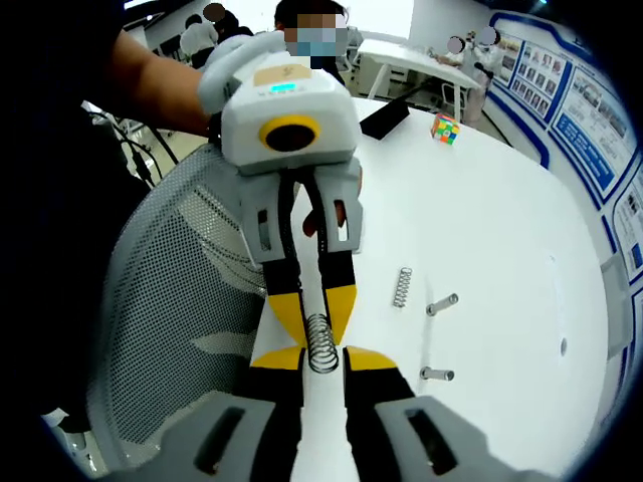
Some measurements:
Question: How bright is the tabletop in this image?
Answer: Very bright, nearly washed out

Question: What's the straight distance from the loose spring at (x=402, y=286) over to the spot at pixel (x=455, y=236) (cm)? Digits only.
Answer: 13.7

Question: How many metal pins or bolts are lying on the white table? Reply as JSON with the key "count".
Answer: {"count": 2}

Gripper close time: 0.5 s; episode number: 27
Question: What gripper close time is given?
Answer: 0.5 s

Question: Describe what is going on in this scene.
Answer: A hand-held gripper with black and yellow fingers is working at a white table where small metal parts and a colourful puzzle cube are lying. A grey mesh container or similar perforated object is on the left. People and display boards on the wall can be seen in the background of a bright room.

